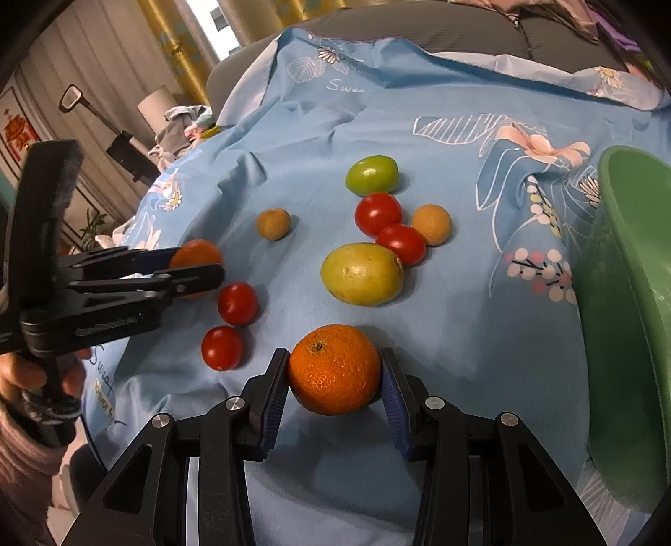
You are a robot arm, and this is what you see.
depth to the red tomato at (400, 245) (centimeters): 14
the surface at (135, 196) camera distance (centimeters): 143
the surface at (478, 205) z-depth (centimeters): 16
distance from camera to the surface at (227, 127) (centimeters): 52
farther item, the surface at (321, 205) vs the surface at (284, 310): surface at (321, 205)
